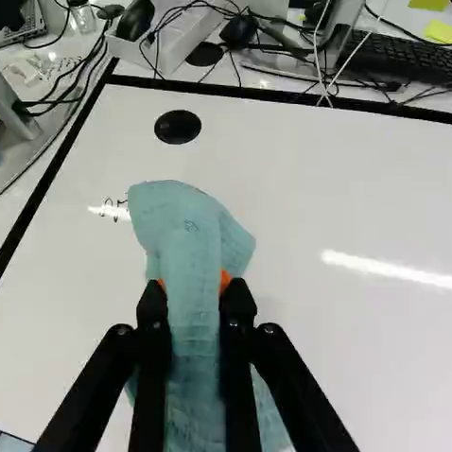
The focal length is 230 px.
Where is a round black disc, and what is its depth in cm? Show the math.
Position in the image: (177, 126)
Edge pixels: (154, 127), (200, 127)
Span in pixels = 200 − 154 = 46 px
Real span ≈ 8.9 cm
Depth = focal length × real span ÷ span in pixels = 230 × 8.9 ÷ 46 = 44.5 cm
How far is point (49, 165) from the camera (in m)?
0.473
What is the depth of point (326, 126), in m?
0.414
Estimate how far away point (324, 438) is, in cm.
7.7
